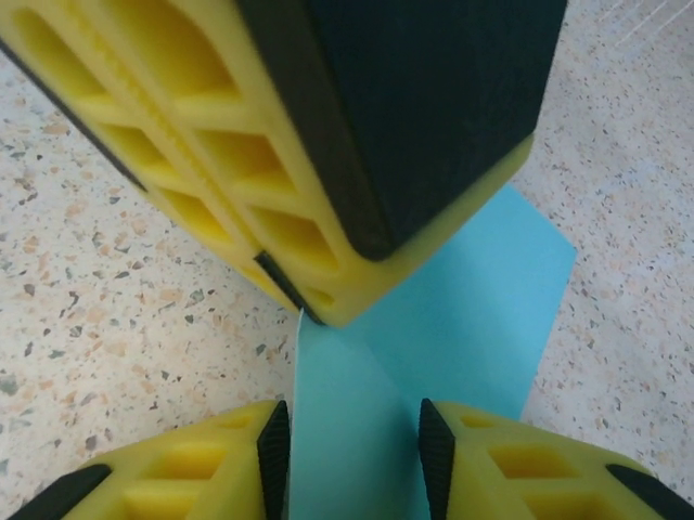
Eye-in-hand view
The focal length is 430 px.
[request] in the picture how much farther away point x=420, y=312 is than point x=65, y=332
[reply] Estimated 28 millimetres.
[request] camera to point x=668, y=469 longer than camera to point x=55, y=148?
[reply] yes
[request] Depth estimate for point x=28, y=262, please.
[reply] It's roughly 96 millimetres from the lens.
